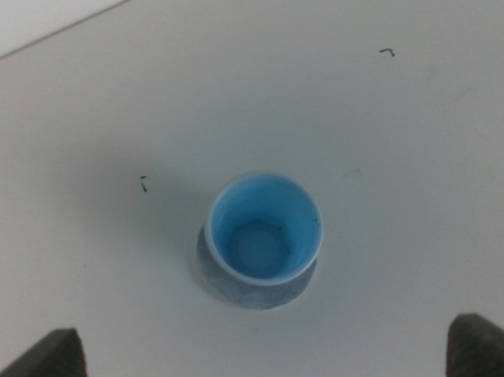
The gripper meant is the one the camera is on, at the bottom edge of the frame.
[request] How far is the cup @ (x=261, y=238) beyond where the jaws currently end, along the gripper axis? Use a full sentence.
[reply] The fingertips would draw even with the cup @ (x=261, y=238) after a forward move of 30.3 cm.
